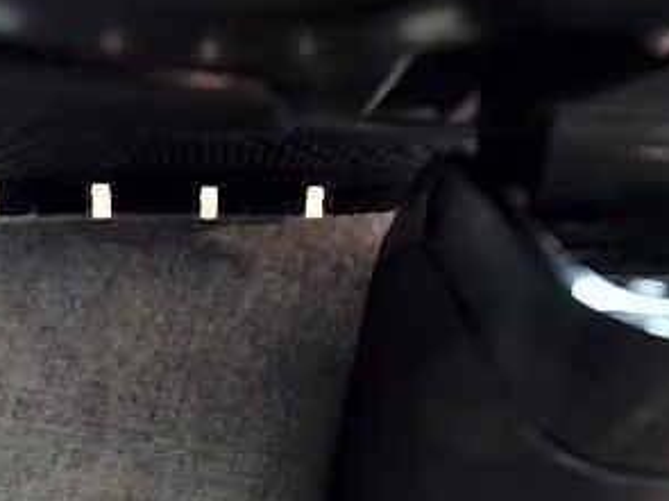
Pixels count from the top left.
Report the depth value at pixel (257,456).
68 millimetres
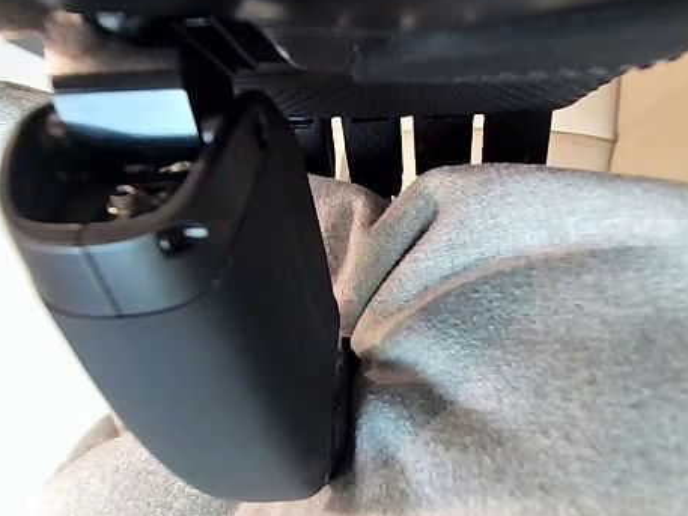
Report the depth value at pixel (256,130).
57 millimetres
